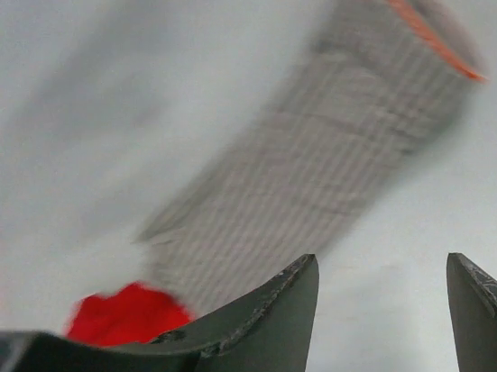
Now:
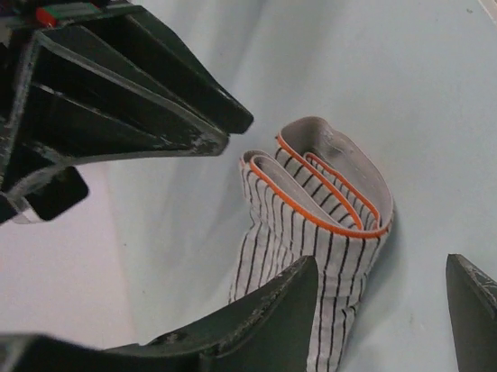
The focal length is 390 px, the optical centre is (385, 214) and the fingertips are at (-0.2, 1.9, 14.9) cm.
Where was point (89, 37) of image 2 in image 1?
out of view
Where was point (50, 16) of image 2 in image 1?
out of view
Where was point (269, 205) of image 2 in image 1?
[377, 26]
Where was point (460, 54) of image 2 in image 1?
out of view
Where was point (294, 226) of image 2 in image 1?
[407, 51]
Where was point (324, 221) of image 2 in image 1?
[445, 48]
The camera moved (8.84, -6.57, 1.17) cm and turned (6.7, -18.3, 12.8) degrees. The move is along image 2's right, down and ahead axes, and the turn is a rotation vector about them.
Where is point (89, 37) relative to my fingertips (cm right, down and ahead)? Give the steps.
In image 1: out of view, so can't triangulate
Depth ≈ 16.6 cm
Right of the camera ≈ -12.8 cm
Down from the camera ≈ -7.7 cm
From the fingertips = (right, down, depth) − fingertips = (-12.8, -7.7, 16.6) − (-0.2, 1.9, 14.9) = (-12.6, -9.6, 1.7) cm
Between the fingers? no
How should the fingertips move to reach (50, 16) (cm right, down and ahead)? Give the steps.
In image 1: out of view, so can't triangulate
Depth ≈ 16.2 cm
Right of the camera ≈ -14.1 cm
Down from the camera ≈ -8.3 cm
From the fingertips = (right, down, depth) − fingertips = (-14.1, -8.3, 16.2) − (-0.2, 1.9, 14.9) = (-13.9, -10.2, 1.3) cm
Between the fingers? no
